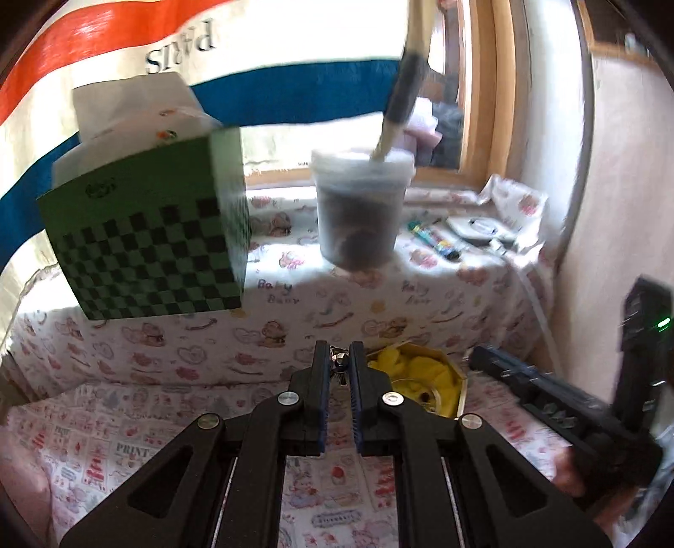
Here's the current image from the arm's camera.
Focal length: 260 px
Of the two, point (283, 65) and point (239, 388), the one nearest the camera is point (283, 65).
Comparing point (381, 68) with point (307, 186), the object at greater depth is point (307, 186).
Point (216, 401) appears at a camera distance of 0.258 metres.
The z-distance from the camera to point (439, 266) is 0.247 metres.
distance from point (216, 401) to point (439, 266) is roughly 0.291 metres
